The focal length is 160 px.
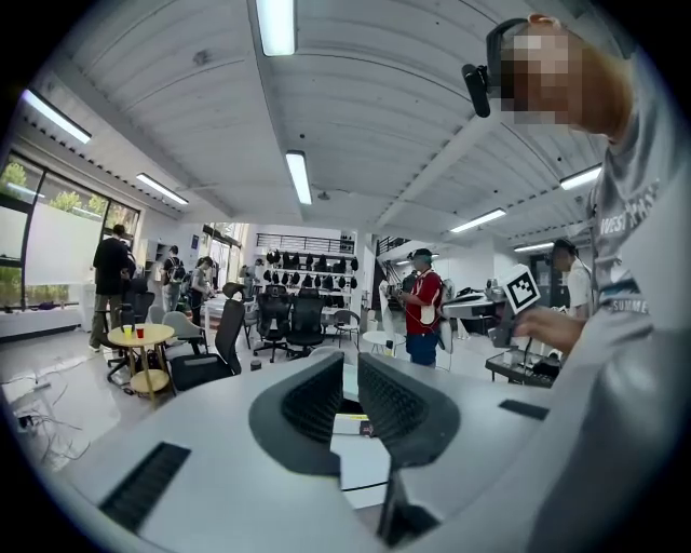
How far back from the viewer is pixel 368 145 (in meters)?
1.640

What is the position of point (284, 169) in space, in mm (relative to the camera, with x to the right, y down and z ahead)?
(-909, -1527, 2009)

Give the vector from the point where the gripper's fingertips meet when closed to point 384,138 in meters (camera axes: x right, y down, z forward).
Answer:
(0.412, -1.611, 1.404)

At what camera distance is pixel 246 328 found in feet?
8.153

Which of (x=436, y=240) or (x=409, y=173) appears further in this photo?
(x=436, y=240)

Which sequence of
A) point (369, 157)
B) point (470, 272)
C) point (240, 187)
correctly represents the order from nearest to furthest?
point (369, 157)
point (240, 187)
point (470, 272)

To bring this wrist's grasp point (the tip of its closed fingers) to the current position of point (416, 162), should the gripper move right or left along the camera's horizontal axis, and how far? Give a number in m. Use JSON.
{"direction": "right", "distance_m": 0.901}

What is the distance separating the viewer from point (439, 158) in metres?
1.572

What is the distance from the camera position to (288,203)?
3250 mm

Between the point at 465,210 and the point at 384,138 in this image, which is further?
the point at 465,210

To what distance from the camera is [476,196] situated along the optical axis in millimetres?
2242

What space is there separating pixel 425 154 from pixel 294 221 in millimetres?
3222

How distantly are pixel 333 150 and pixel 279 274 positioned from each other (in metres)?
2.531

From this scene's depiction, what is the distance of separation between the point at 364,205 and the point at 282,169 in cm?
178.5

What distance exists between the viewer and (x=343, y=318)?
3385 mm

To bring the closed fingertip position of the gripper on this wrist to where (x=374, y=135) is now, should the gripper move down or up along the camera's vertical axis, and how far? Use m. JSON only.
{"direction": "up", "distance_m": 1.617}

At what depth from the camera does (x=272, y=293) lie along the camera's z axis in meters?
2.188

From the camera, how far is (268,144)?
158.1 cm

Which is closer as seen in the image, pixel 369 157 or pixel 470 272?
pixel 369 157

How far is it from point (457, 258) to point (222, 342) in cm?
591.4

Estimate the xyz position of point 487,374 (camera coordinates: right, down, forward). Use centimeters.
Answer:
(234.1, 166.4, 198.6)

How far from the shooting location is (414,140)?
1.471 m

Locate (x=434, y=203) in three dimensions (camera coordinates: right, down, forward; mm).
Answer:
(1669, -1389, 2787)

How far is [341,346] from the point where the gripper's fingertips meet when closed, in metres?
3.256

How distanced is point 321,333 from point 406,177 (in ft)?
9.194

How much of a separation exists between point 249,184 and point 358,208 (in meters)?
2.223

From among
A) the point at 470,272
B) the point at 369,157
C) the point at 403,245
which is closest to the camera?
the point at 369,157
